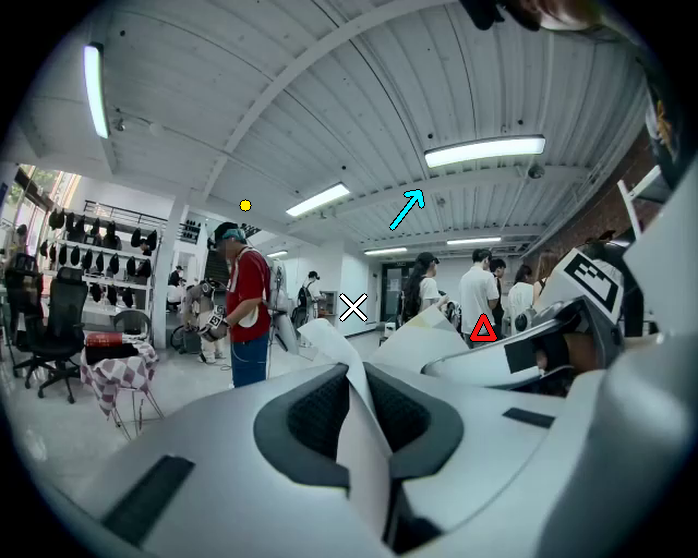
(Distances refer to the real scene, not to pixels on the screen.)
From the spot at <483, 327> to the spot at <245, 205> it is 4.4 metres.
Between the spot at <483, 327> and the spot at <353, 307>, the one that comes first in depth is the spot at <483, 327>.
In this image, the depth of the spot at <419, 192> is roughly 2.2 metres.
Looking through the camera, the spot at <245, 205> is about 3.0 metres away.
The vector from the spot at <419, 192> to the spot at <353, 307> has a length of 3.6 metres.
